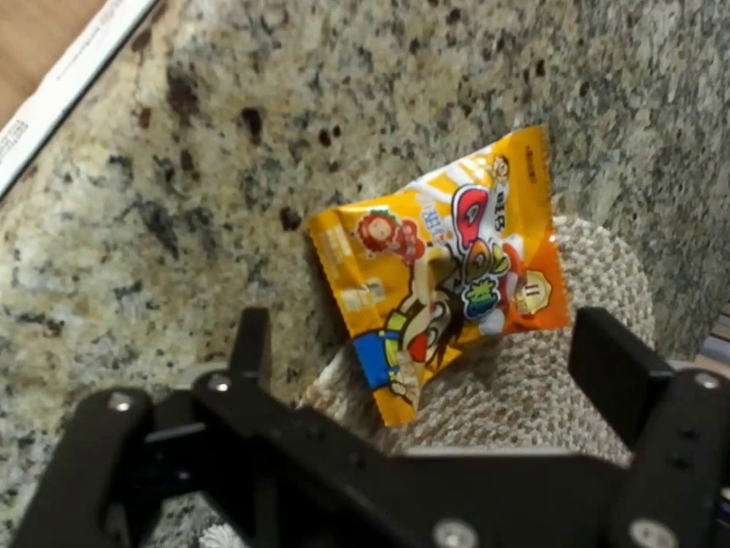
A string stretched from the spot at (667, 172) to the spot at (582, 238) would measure 0.100 meters.
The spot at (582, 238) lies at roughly 0.312 meters from the camera.
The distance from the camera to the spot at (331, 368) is 0.218 meters.
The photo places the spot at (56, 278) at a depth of 0.146 meters.
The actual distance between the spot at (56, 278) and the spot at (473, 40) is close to 0.175 meters.
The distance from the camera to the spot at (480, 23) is 0.224 meters.
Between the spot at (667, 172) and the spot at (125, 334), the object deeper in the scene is the spot at (667, 172).
